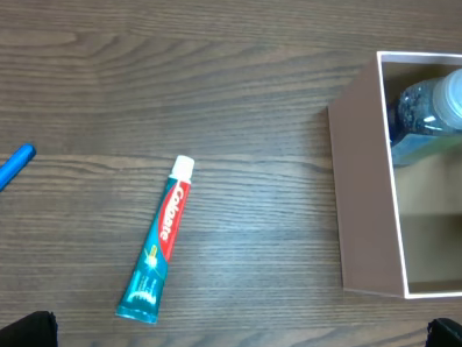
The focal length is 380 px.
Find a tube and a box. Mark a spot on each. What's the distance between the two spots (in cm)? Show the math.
Tube: at (142, 296), depth ≈ 31.5 cm
Box: at (436, 242), depth ≈ 37.8 cm
Gap in the image plane ≈ 28.1 cm
Depth gap = 37.8 - 31.5 = 6.3 cm
Total distance = sqrt(gap in the image plane^2 + depth gap^2) = sqrt(28.1^2 + 6.3^2) = 28.8 cm
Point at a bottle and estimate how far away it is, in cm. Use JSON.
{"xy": [442, 110], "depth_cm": 27.3}
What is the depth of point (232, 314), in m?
0.335
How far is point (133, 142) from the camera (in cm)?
35.1
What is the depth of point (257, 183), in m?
0.362
